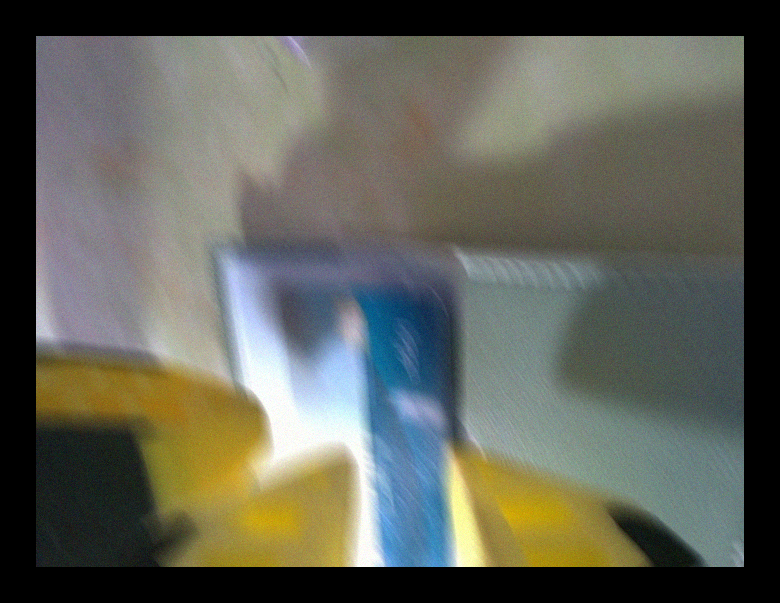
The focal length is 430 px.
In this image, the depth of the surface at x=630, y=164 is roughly 7.9 cm.
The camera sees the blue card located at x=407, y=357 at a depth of 11.0 cm.
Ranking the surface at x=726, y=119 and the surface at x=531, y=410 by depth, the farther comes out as the surface at x=531, y=410.
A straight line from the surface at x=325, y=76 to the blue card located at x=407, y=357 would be 7.8 cm long.
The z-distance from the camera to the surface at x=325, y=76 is 11.6 cm.
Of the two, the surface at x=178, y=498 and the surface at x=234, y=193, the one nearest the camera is the surface at x=178, y=498.
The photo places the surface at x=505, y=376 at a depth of 9.6 cm.
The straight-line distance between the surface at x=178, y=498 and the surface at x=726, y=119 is 13.2 cm.
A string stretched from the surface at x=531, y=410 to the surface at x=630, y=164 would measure 5.3 cm.
